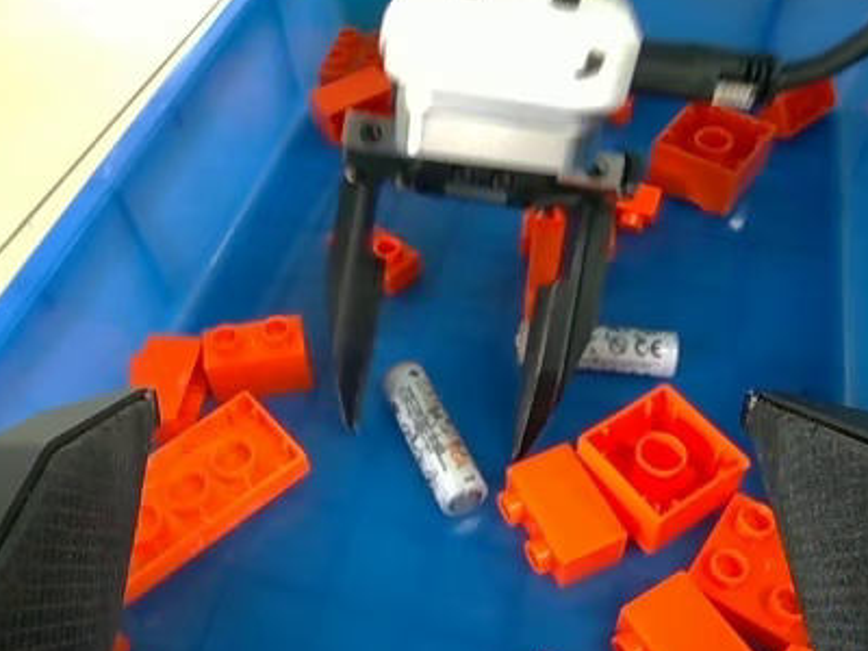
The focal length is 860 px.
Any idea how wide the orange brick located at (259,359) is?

Roughly 2.1 centimetres.

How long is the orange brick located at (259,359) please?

Roughly 3.0 centimetres.

